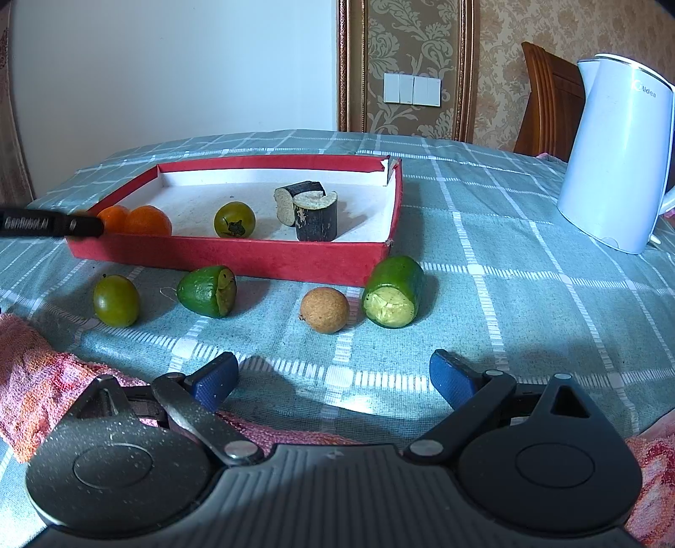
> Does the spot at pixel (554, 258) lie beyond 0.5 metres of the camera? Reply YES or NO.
NO
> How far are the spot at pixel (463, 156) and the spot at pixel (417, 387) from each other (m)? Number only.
0.477
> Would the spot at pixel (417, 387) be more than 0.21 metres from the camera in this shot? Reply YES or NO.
NO
